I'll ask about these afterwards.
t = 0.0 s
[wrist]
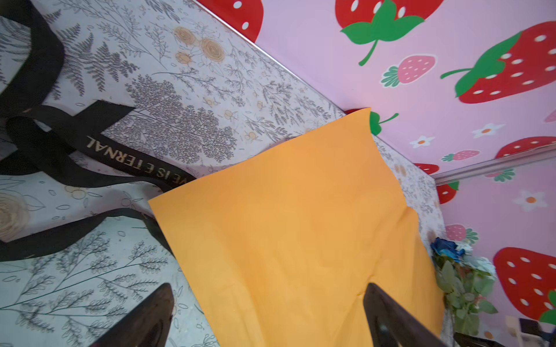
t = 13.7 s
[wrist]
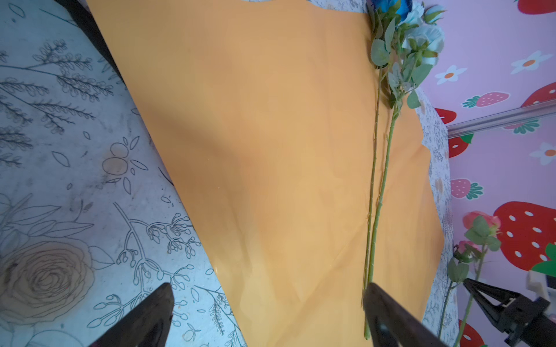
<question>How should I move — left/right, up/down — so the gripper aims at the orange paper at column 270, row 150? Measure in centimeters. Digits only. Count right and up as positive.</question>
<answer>(0.3, 2.6)</answer>
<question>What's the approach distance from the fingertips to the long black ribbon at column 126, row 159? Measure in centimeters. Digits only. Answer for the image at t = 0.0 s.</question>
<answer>13.3</answer>
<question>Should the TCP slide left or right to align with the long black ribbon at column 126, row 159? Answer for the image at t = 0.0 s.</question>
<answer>left</answer>
